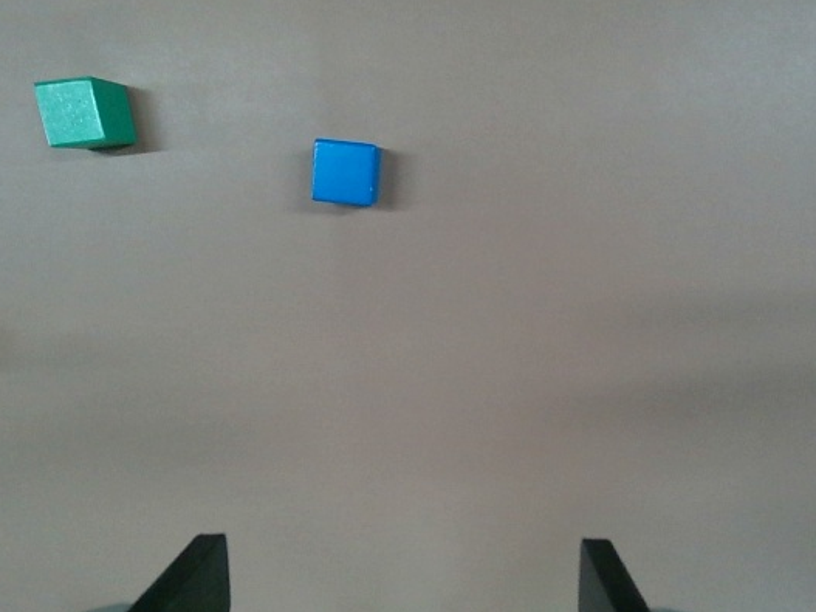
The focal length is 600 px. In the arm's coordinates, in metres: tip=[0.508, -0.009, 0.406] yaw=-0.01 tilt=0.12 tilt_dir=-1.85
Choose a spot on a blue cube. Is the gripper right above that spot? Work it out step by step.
Blue cube: pixel (346, 171)
Spot straight below the gripper: (447, 297)
Gap right in the picture ≈ -0.079 m
Gap up in the picture ≈ 0.114 m
Picture right, in the arm's axes = (cos(yaw), sin(yaw)) = (cos(-0.01), sin(-0.01)) = (1.000, -0.010)
Picture up, in the arm's axes = (-sin(yaw), cos(yaw)) = (0.010, 1.000)
Move = gap right × picture right + gap up × picture up = -0.079 × (1.000, -0.010) + 0.114 × (0.010, 1.000) = (-0.078, 0.115) m
Target = tip + move = (0.508, -0.009) + (-0.078, 0.115) = (0.430, 0.106) m
Distance to move = √((-0.078)² + 0.115²) = 0.139 m
Lined up (within 0.02 m)? 0.139 ≥ 0.02, so no
